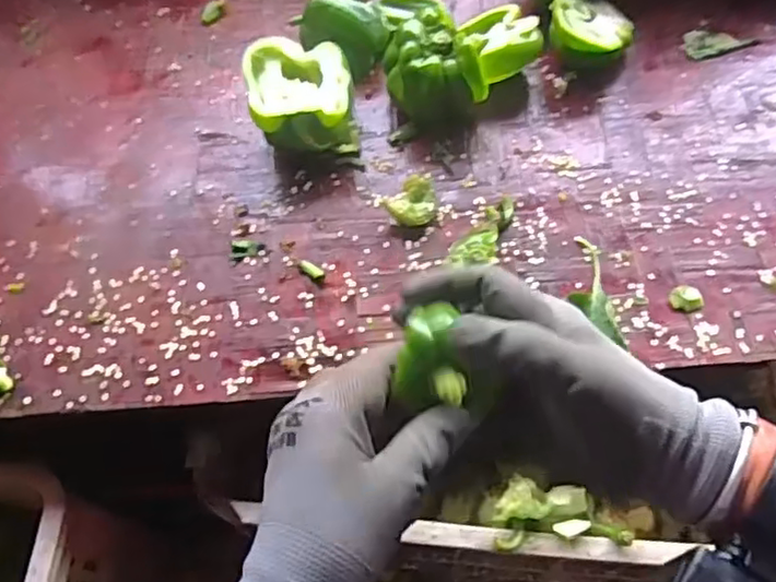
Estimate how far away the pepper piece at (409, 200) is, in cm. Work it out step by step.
Edges: (381, 202), (437, 202)
Physical size ≈ 4.4 cm
Apparent size = 437 − 381 = 56 px
Focal length ≈ 690 px
Distance = focal length × physical size ÷ apparent size = 690 × 4.4 ÷ 56 = 54.2 cm
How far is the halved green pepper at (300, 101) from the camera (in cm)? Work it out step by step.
Edges: (246, 94), (353, 94)
Physical size ≈ 8.8 cm
Apparent size = 353 − 246 = 107 px
Distance = focal length × physical size ÷ apparent size = 690 × 8.8 ÷ 107 = 56.7 cm
